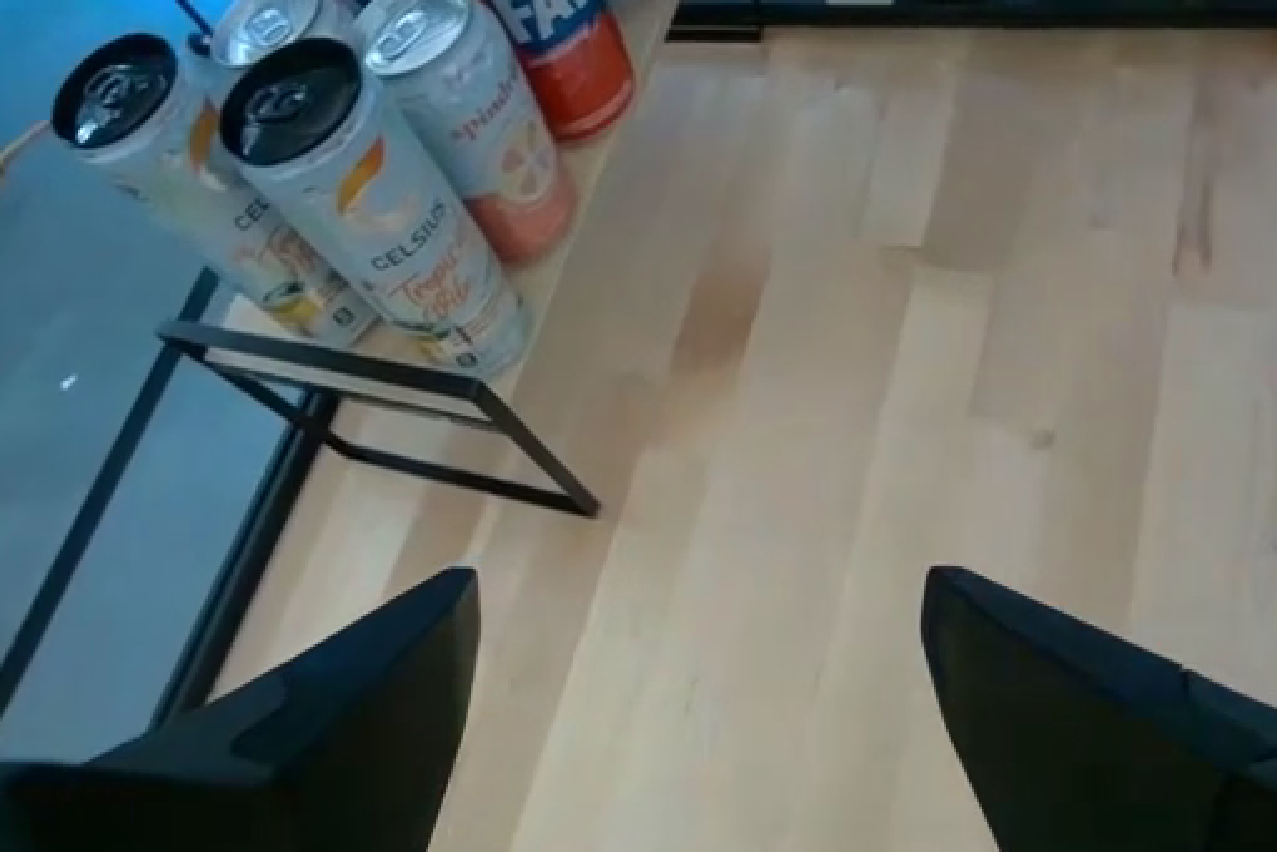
> For a person standing opposite the camera and facing it, which side of the silver can at (324, 146) is the red can at (579, 41) on from their point of view, right or left?
left
> Splitting the image with a vertical line between the silver can at (324, 146) and the red can at (579, 41), is the silver can at (324, 146) in the left or right part?
left
> Towing the red can at (579, 41) and the silver can at (324, 146) away from the lens together, is the red can at (579, 41) the trailing one?
no
> Imagine walking toward the camera from a point far beyond both objects along its line of sight. Which would you reach first, the silver can at (324, 146) or the red can at (579, 41)?
the red can
